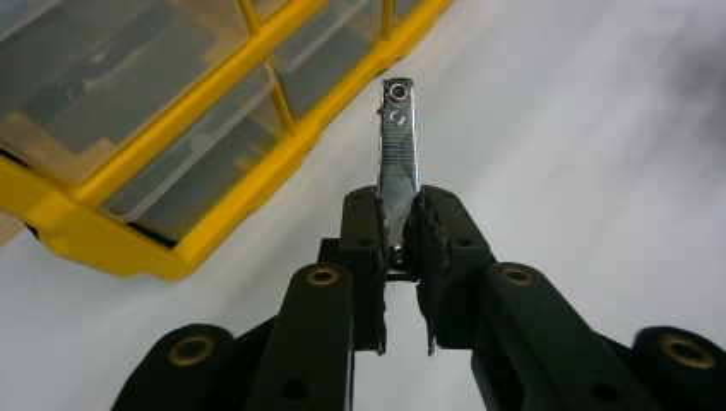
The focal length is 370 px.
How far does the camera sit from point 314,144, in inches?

The camera is 12.3 in from point 314,144.

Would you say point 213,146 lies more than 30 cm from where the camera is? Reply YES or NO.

NO

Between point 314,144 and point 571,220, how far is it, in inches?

Looks like 8.3 in.

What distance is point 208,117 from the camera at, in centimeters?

Roughly 19.9 cm from the viewpoint.

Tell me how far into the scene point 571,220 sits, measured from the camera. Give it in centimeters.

28.1 cm.

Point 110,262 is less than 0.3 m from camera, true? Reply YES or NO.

YES

